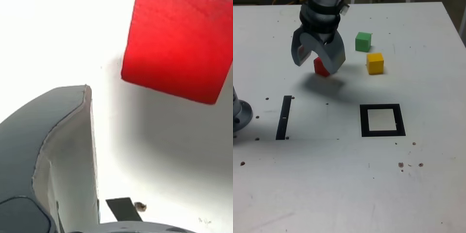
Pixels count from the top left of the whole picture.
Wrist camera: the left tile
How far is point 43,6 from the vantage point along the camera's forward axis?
0.179m

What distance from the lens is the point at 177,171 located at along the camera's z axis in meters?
0.211

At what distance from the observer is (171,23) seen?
0.124 m

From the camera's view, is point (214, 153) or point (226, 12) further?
point (214, 153)

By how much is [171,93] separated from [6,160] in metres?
0.076

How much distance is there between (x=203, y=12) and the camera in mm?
119

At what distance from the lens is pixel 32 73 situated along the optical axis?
20.5cm

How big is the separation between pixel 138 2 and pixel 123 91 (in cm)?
7.5

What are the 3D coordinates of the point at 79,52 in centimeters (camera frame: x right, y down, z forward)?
(-2.1, -3.6, 18.8)

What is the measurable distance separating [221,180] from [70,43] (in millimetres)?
119

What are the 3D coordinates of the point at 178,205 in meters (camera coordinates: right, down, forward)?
(0.041, 0.059, 0.226)

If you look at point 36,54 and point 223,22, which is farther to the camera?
point 36,54

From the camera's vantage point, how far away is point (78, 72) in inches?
7.67

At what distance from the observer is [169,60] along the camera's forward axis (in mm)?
131

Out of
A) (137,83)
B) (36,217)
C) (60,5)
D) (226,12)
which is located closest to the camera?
(36,217)

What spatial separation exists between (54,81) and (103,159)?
61mm

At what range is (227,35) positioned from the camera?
0.395ft

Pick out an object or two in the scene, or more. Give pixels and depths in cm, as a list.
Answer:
- red cube [188, 32]: 12.4 cm
